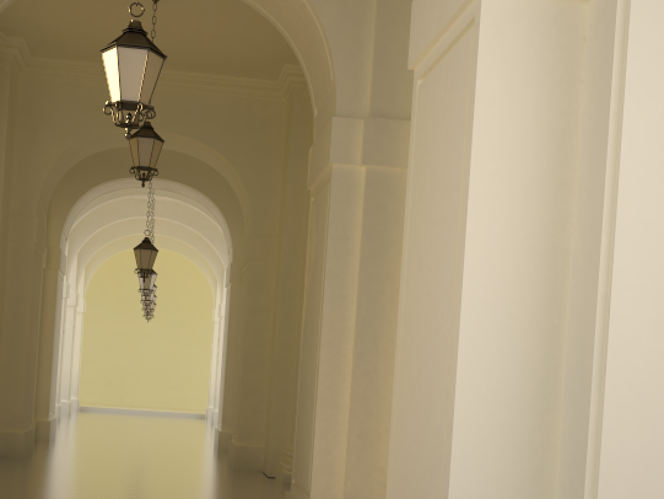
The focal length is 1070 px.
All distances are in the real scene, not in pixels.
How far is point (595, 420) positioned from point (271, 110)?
14162 mm

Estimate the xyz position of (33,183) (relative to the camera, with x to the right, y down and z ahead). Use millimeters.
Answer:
(-4956, -1082, 17889)

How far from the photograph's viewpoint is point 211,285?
39.4 metres

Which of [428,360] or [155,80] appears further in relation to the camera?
[155,80]

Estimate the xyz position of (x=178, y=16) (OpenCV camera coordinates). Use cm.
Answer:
(-218, -325, 1559)

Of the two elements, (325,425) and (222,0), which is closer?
(325,425)

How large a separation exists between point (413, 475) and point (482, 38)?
2.37 metres

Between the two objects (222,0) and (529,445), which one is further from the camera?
(222,0)

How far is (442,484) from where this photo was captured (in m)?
5.43

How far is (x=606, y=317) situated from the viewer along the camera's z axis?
5123 mm

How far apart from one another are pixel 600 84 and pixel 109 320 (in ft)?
132

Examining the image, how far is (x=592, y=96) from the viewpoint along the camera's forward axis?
5483mm

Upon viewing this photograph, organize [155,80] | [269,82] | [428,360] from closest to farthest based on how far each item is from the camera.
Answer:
[428,360] < [155,80] < [269,82]

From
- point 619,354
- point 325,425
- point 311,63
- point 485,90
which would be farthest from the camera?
point 311,63

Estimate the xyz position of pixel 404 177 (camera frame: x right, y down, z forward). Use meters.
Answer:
(0.65, -0.64, 10.00)

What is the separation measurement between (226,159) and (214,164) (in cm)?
109

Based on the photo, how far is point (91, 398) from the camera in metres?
43.4

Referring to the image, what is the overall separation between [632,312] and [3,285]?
1397cm

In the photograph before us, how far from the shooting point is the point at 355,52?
10.2 m

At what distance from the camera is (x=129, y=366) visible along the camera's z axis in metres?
43.9

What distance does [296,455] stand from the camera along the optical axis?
1076 cm

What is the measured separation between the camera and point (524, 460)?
536cm

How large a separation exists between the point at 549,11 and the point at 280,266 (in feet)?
40.4
